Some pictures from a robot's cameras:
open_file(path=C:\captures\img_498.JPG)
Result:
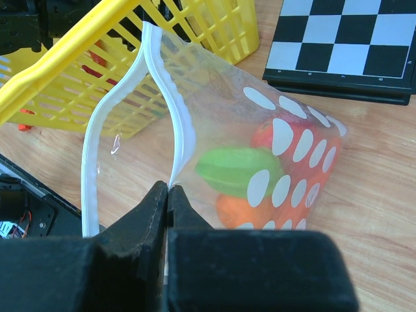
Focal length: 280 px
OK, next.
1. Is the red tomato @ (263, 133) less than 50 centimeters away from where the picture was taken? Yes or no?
Yes.
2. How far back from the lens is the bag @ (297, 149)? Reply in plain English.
The camera is separated from the bag @ (297, 149) by 24.5 centimeters.
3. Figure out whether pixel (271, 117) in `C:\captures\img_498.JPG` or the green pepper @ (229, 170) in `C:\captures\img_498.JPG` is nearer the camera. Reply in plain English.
Between the green pepper @ (229, 170) in `C:\captures\img_498.JPG` and pixel (271, 117) in `C:\captures\img_498.JPG`, the lens is nearest to the green pepper @ (229, 170) in `C:\captures\img_498.JPG`.
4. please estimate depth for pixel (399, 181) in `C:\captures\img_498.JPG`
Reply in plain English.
Pixel (399, 181) in `C:\captures\img_498.JPG` has a depth from the camera of 32.5 centimeters.
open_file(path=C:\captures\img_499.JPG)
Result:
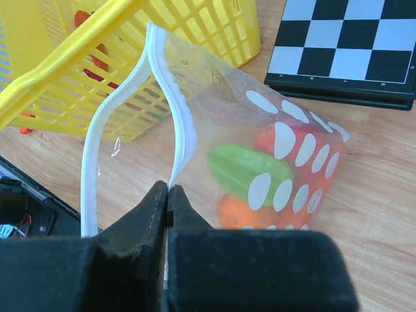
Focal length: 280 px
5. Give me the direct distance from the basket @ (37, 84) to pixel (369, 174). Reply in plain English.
From the basket @ (37, 84) to pixel (369, 174) it is 35.6 centimeters.
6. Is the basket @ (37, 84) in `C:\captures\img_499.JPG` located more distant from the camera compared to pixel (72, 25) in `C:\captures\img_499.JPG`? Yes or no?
No.
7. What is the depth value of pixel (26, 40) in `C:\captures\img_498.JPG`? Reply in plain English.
Pixel (26, 40) in `C:\captures\img_498.JPG` sits 25.6 centimeters from the camera.
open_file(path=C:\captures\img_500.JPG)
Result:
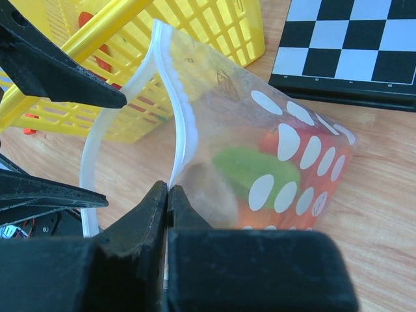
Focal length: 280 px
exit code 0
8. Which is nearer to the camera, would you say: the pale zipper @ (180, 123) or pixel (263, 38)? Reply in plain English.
Between the pale zipper @ (180, 123) and pixel (263, 38), the one more in the foreground is the pale zipper @ (180, 123).
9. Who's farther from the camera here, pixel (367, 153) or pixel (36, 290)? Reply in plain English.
Looking at pixel (367, 153) and pixel (36, 290), the one further back is pixel (367, 153).
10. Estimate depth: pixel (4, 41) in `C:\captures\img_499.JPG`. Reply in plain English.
Measured from the camera, pixel (4, 41) in `C:\captures\img_499.JPG` is 32.8 centimeters away.
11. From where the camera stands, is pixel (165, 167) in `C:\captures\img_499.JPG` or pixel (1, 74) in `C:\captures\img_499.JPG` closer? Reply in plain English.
Of pixel (165, 167) in `C:\captures\img_499.JPG` and pixel (1, 74) in `C:\captures\img_499.JPG`, the one in front from the camera's view is pixel (1, 74) in `C:\captures\img_499.JPG`.
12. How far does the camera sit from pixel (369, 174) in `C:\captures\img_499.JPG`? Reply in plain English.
Pixel (369, 174) in `C:\captures\img_499.JPG` sits 33.4 centimeters from the camera.
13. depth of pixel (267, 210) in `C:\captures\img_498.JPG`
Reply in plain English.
Looking through the camera, pixel (267, 210) in `C:\captures\img_498.JPG` is about 22.7 centimeters away.
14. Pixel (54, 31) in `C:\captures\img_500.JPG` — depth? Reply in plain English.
By my estimate, pixel (54, 31) in `C:\captures\img_500.JPG` is 43.9 centimeters from the camera.
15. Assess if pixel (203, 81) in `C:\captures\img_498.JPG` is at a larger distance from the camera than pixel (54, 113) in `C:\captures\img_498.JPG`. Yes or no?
No.
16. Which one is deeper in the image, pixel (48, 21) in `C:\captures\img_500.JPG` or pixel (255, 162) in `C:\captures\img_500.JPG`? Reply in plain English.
Measured from the camera, the farther of pixel (255, 162) in `C:\captures\img_500.JPG` and pixel (48, 21) in `C:\captures\img_500.JPG` is pixel (48, 21) in `C:\captures\img_500.JPG`.
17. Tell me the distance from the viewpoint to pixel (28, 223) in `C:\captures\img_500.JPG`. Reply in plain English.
The range from the camera to pixel (28, 223) in `C:\captures\img_500.JPG` is 51.4 centimeters.
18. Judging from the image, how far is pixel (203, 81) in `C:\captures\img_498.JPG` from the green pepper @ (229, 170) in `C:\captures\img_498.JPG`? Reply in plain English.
The distance separating pixel (203, 81) in `C:\captures\img_498.JPG` and the green pepper @ (229, 170) in `C:\captures\img_498.JPG` is roughly 5.9 centimeters.
